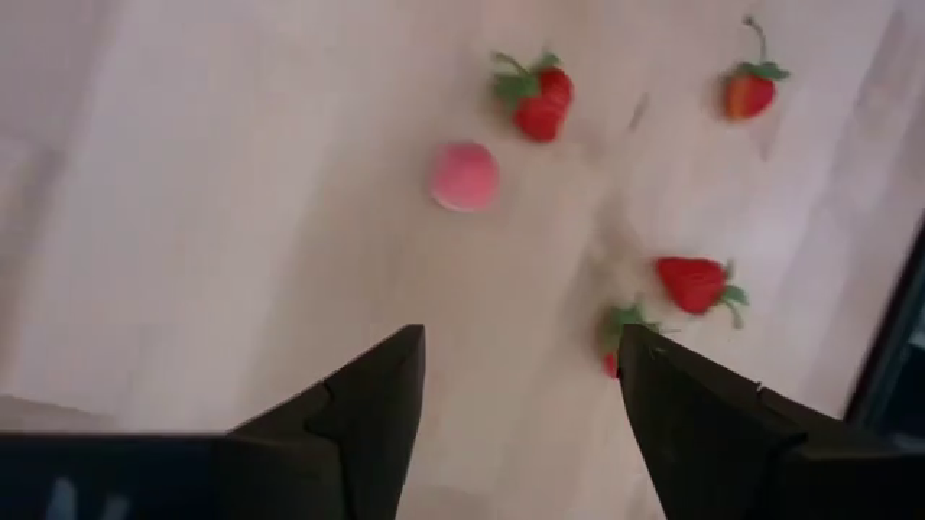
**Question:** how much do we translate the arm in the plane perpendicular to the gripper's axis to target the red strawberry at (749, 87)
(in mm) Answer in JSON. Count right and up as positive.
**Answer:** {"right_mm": 144, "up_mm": 60}

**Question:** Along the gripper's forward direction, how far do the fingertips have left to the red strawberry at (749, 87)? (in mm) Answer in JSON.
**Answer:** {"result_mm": 176}

